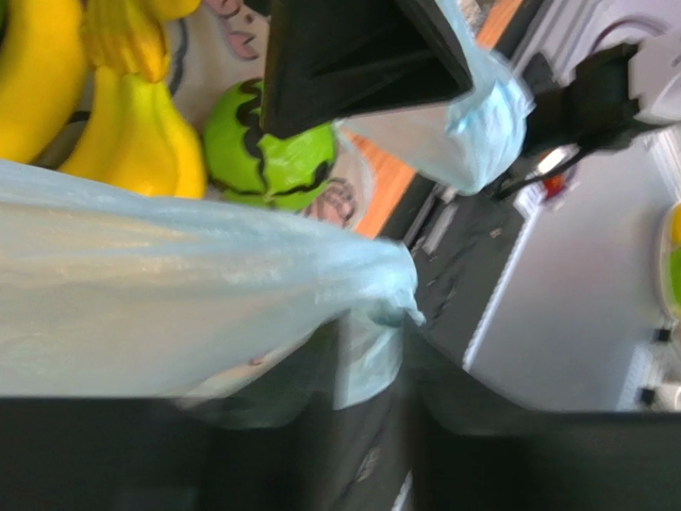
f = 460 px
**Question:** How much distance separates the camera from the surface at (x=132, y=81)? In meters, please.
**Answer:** The surface at (x=132, y=81) sits about 0.237m away.

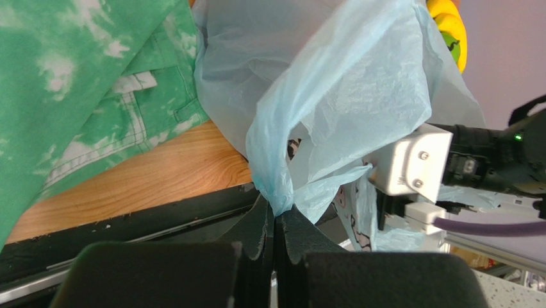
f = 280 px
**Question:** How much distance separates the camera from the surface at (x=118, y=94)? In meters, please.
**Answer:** The surface at (x=118, y=94) sits about 0.232m away.

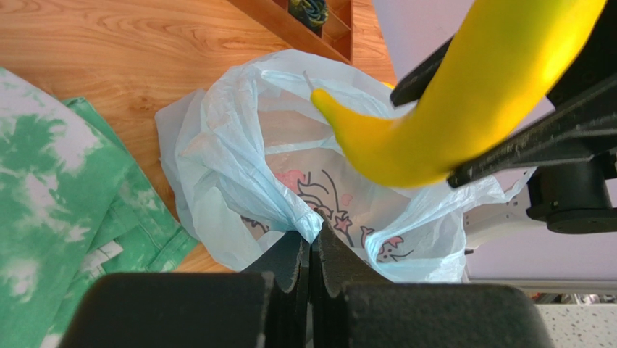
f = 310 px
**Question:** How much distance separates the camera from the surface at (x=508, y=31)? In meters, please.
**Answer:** The surface at (x=508, y=31) sits about 0.087m away.

